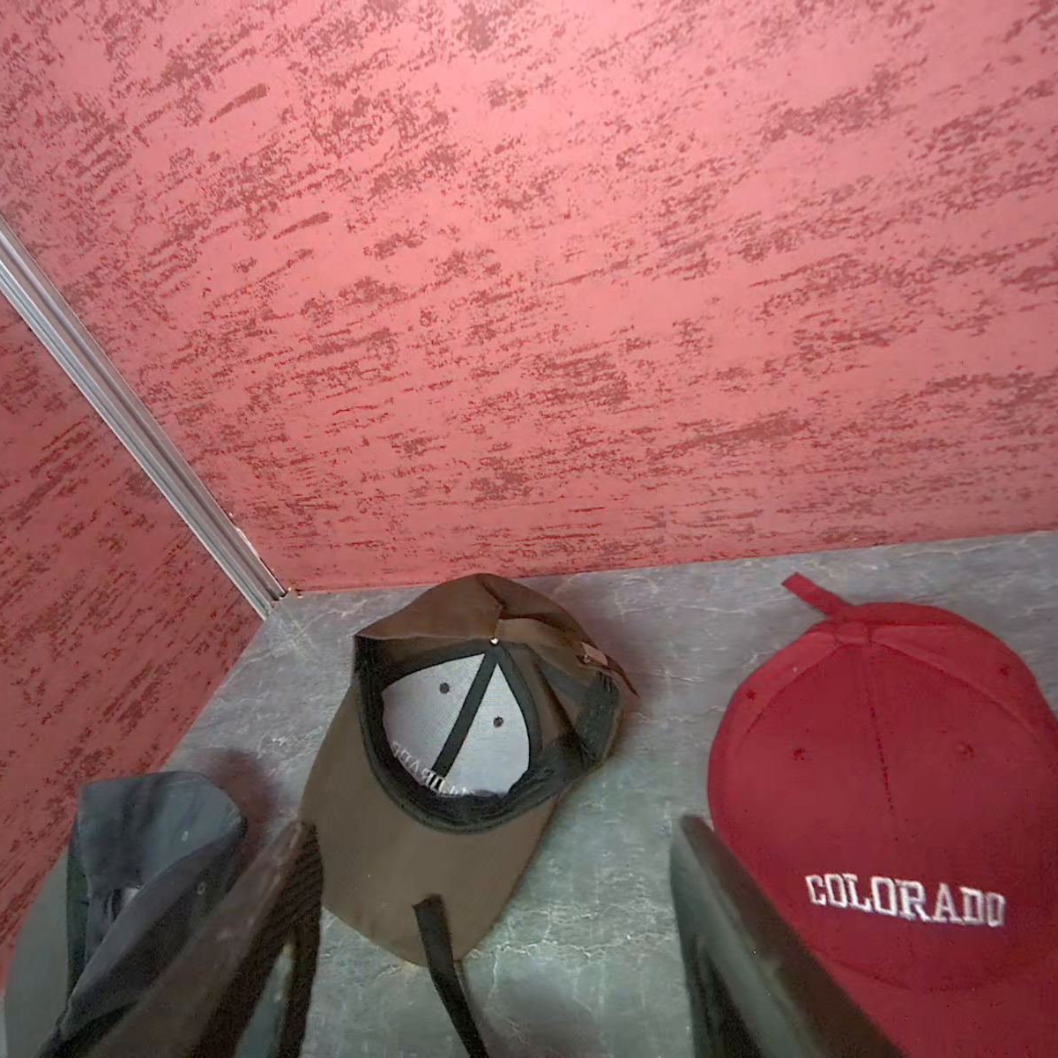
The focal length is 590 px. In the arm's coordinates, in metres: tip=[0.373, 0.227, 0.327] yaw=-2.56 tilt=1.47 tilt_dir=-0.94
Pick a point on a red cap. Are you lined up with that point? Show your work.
Red cap: pixel (899, 806)
Going straight down, the gripper lands: below the picture
Error right in the picture ~ 0.102 m
Error up in the picture ~ 0.112 m
Picture right, in the arm's axes = (cos(yaw), sin(yaw)) = (cos(-2.56), sin(-2.56)) = (-0.836, -0.549)
Picture up, in the arm's axes = (-sin(yaw), cos(yaw)) = (0.549, -0.836)
Move = error right * picture right + error up * picture up = 0.102 * (-0.836, -0.549) + 0.112 * (0.549, -0.836) = (-0.024, -0.150) m
Target = tip + move = (0.373, 0.227) + (-0.024, -0.150) = (0.349, 0.077) m
Distance to move = sqrt((-0.024)**2 + (-0.150)**2) = 0.152 m
Lined up (within 0.02 m)? 0.152 >= 0.02, so no
